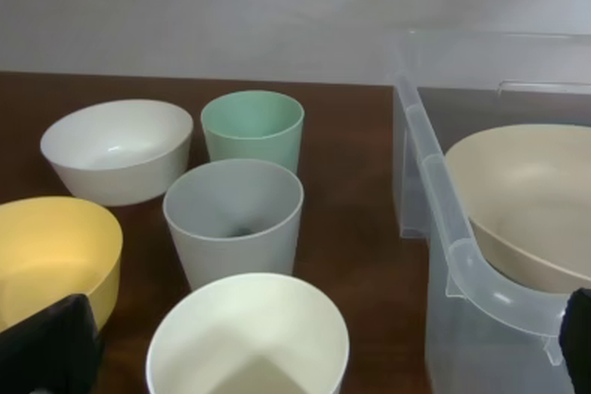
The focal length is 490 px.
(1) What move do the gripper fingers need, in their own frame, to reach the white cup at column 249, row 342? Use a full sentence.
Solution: Along the gripper's own axes, the white cup at column 249, row 342 is offset from the fingertips by 4.1 centimetres left, 11.4 centimetres down and 9.6 centimetres forward.
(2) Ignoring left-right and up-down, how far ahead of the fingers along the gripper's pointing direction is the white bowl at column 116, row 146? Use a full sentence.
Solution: The gripper's remaining advance to be level with the white bowl at column 116, row 146 is 33.4 centimetres.
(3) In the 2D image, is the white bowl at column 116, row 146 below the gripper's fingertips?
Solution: No.
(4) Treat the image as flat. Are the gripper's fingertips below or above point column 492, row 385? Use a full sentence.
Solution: In the image, the gripper's fingertips are above point column 492, row 385.
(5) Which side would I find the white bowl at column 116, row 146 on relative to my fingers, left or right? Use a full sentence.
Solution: The white bowl at column 116, row 146 lies to the gripper's left.
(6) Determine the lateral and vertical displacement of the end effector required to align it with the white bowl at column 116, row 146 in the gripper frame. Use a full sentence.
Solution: The alignment correction needed for the white bowl at column 116, row 146 in gripper coordinates is 20.5 centimetres left and 12.6 centimetres down.
